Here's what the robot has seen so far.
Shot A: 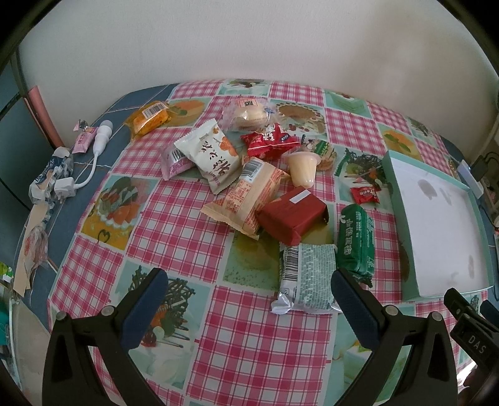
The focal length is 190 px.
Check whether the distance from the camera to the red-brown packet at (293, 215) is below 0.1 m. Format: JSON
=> {"estimate": false}
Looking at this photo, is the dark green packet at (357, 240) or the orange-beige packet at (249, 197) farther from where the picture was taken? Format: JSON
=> {"estimate": "orange-beige packet"}
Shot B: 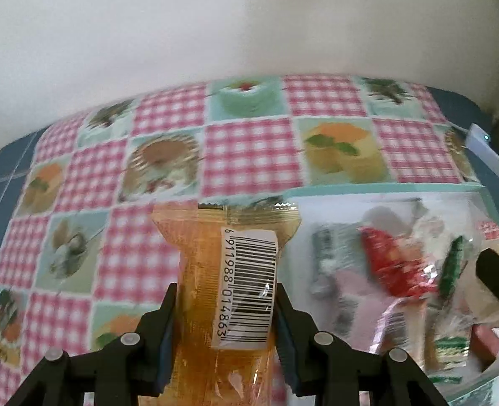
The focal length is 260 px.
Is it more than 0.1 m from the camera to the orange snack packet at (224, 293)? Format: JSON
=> {"estimate": false}
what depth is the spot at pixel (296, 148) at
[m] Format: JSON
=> {"estimate_m": 0.318}
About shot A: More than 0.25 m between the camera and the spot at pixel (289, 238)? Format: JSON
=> {"estimate": false}
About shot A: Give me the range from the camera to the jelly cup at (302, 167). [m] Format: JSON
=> {"estimate_m": 0.215}
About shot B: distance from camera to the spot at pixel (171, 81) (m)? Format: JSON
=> {"estimate_m": 0.421}
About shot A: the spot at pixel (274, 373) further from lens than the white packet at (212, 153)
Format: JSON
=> {"estimate": false}
